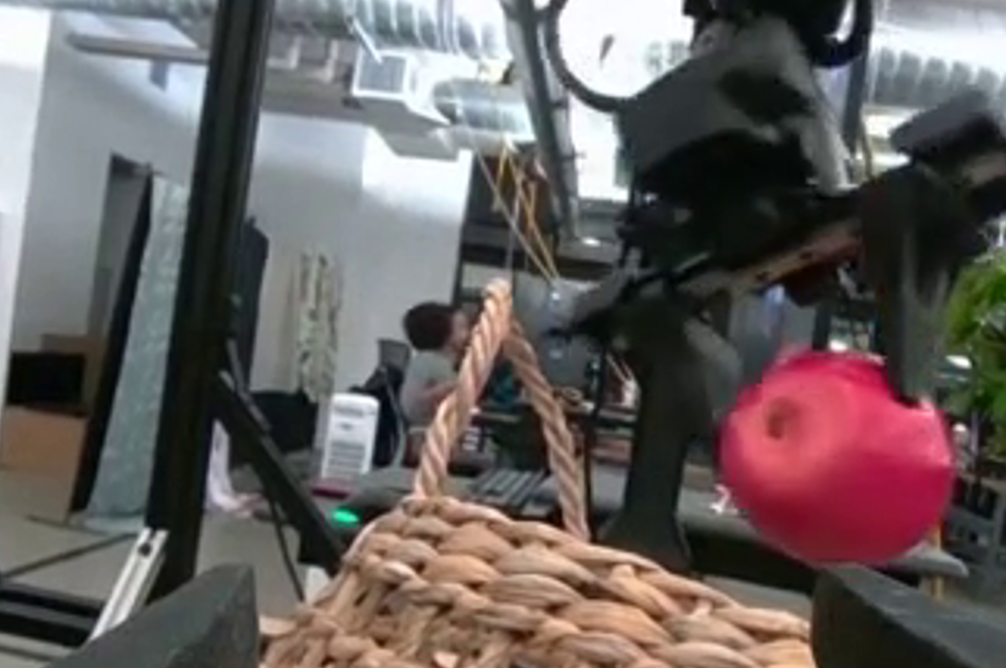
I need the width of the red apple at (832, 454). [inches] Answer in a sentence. I'd put it at 3.1 inches.
